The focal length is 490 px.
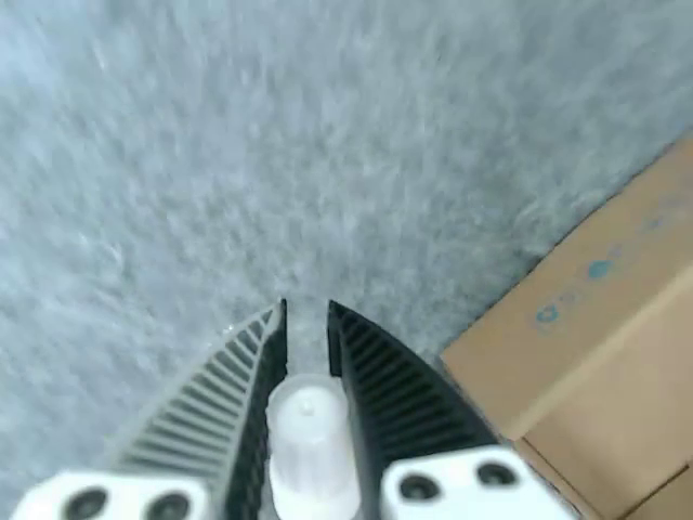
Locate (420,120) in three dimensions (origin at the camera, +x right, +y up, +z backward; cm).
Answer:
(2.4, 4.0, -14.4)

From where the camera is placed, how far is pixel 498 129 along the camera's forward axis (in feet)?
0.480

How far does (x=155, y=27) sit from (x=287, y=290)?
3.36 inches

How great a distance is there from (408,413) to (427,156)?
83mm

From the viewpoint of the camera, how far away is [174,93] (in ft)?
0.449

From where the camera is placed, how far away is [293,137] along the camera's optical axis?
0.474 ft

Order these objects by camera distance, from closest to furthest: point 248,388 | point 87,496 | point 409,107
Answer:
point 87,496
point 248,388
point 409,107

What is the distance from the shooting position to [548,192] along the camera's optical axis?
0.512ft

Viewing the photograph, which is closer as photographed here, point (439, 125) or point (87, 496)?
point (87, 496)

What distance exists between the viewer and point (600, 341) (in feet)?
0.458

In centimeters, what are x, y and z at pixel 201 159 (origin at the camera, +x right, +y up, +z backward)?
(-4.0, 2.9, -14.5)

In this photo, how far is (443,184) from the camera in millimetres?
153

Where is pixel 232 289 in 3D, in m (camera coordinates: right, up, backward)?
(-0.035, -0.010, -0.163)

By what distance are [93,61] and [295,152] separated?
0.192 ft

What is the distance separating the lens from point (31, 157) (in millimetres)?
140

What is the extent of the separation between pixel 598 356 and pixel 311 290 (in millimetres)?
88

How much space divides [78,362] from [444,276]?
12.9 centimetres

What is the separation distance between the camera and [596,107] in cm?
14.5

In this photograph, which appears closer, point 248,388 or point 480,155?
point 248,388

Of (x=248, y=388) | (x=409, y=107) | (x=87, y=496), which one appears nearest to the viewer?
(x=87, y=496)

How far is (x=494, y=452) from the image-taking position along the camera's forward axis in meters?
0.078

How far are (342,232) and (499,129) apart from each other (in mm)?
56
